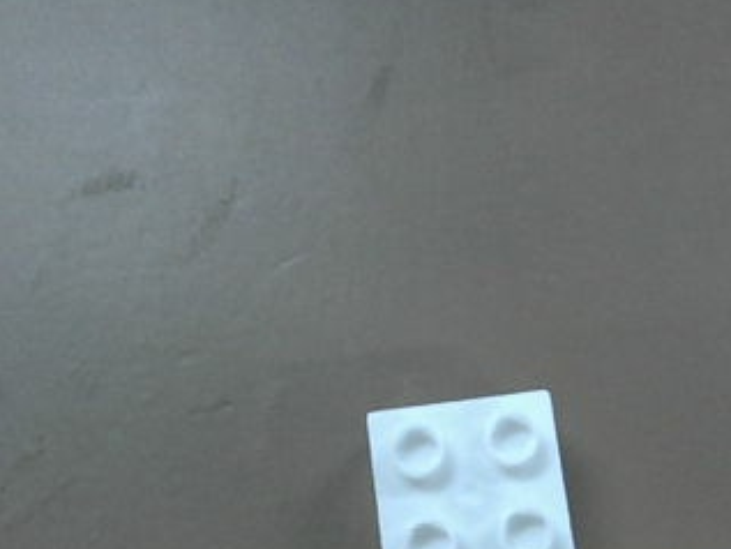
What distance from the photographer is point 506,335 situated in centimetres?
20.5

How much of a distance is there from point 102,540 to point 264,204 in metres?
0.072

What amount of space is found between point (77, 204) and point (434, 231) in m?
0.072

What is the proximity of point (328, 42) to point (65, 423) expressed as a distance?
9.4cm

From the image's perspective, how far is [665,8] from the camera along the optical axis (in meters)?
0.225

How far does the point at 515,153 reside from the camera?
0.217 meters

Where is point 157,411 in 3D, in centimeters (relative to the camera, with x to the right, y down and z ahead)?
(-4.0, 2.6, 20.6)

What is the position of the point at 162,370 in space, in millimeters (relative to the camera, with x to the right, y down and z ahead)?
(-39, 19, 208)

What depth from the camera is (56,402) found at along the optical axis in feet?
0.682

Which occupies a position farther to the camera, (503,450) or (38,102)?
(38,102)

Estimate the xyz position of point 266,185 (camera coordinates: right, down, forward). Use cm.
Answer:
(-2.0, -1.8, 21.9)

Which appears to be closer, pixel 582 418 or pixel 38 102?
pixel 582 418

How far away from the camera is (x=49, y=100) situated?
22.8cm

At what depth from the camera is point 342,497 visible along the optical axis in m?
0.198

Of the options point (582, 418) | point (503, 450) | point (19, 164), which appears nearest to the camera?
point (503, 450)

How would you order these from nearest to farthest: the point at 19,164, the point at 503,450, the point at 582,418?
1. the point at 503,450
2. the point at 582,418
3. the point at 19,164

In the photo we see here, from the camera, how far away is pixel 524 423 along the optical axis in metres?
0.178

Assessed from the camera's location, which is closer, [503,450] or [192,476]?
[503,450]

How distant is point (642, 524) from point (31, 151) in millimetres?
142

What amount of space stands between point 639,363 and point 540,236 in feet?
0.103

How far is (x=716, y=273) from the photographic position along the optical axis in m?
0.206

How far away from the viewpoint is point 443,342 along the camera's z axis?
20.6 centimetres

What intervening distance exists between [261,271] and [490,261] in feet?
0.147
